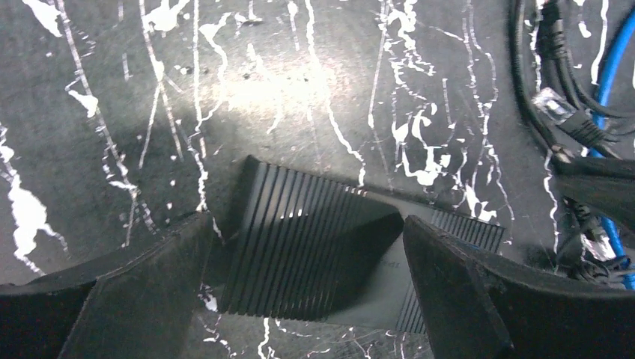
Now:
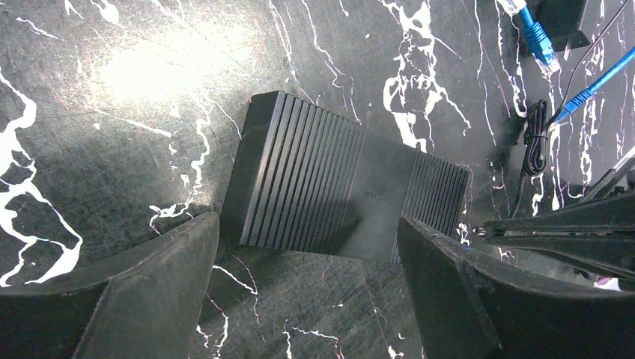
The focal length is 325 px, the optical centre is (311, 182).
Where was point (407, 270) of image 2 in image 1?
on the gripper
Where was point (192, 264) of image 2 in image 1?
on the gripper
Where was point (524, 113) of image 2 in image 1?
hidden
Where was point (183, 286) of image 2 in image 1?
on the gripper
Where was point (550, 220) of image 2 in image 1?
moved
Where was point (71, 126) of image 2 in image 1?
out of view
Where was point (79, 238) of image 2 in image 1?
out of view
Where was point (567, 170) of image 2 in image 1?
out of view
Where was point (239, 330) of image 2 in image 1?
out of view
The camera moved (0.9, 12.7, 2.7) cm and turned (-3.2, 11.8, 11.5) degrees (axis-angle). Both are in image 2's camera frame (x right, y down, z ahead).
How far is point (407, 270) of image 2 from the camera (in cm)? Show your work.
Same point in image 1: it moves with the camera, so can't triangulate
Estimated depth ≈ 13.3 cm
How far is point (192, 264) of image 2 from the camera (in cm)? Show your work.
Same point in image 1: it moves with the camera, so can't triangulate
Estimated depth ≈ 11.7 cm
